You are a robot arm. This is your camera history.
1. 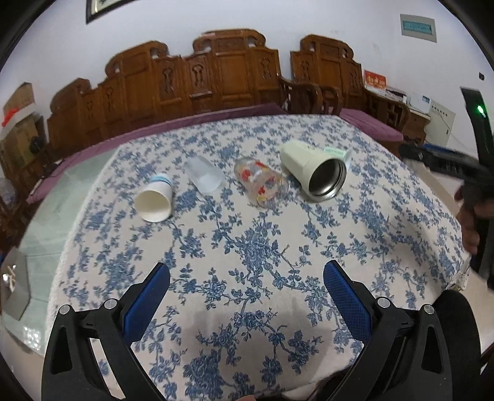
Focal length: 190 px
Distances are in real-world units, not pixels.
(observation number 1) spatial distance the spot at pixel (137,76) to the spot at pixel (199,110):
58.3 cm
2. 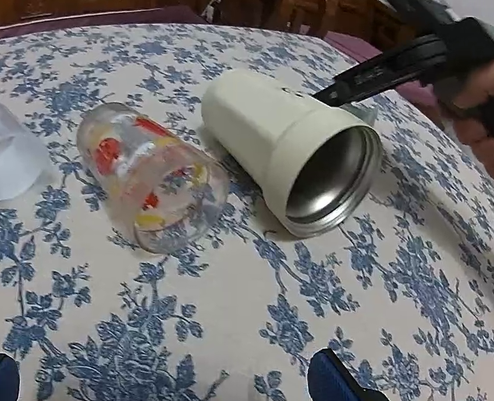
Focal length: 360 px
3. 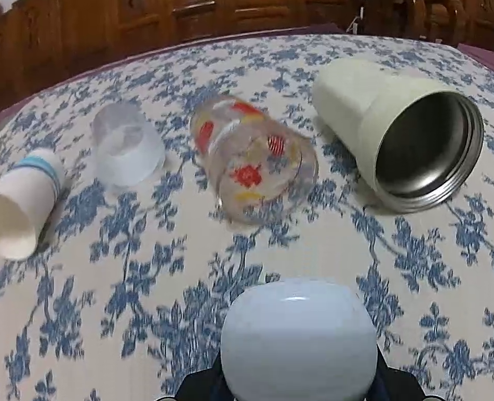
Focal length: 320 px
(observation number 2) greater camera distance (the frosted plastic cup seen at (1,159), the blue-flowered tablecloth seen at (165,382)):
The frosted plastic cup
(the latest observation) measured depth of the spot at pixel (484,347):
12.2 cm
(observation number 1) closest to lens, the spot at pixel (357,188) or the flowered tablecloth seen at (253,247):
The flowered tablecloth seen at (253,247)
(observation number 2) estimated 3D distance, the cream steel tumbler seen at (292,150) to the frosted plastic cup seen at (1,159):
19.3 cm
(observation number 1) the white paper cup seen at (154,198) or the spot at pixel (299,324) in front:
The spot at pixel (299,324)
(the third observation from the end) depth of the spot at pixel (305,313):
20.3 cm
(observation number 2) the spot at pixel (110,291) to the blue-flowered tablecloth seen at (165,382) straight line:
6.2 cm
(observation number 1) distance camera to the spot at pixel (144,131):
106.3 cm
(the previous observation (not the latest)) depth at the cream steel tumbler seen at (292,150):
21.1 cm
